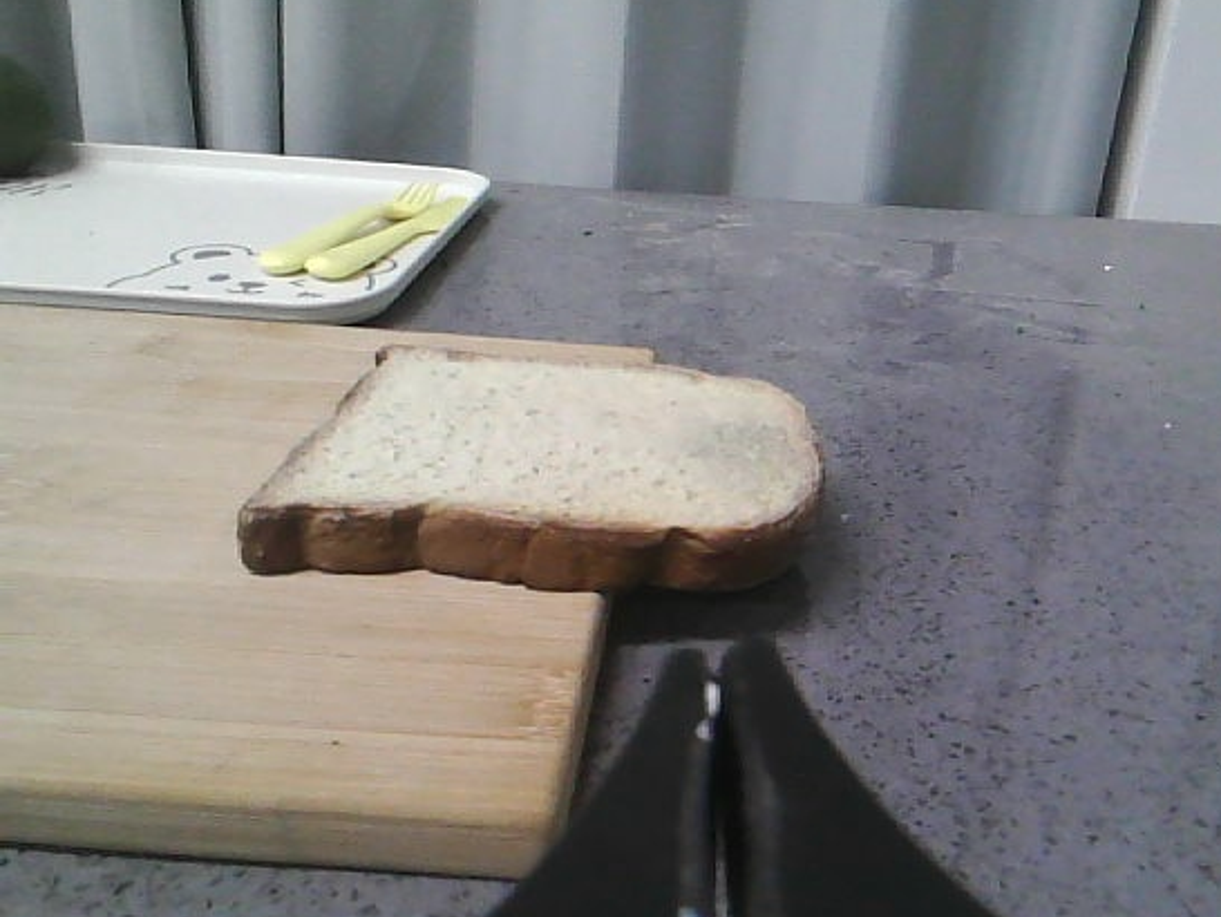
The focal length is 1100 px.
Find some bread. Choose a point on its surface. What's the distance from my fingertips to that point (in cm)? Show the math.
Where the fingertips would meet: at (737, 728), depth ≈ 11.7 cm
Bread: at (549, 468), depth ≈ 28.5 cm
Ahead = object depth − fingertip depth = 28.5 − 11.7 = 16.8 cm
Right of the fingertips ≈ -4.4 cm
Down from the fingertips ≈ -2.1 cm
Distance = √(ahead² + right² + down²) = √(16.8² + (-4.4)² + (-2.1)²) = 17.5 cm
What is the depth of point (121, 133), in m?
0.728
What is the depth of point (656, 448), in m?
0.300
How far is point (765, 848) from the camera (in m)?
0.076
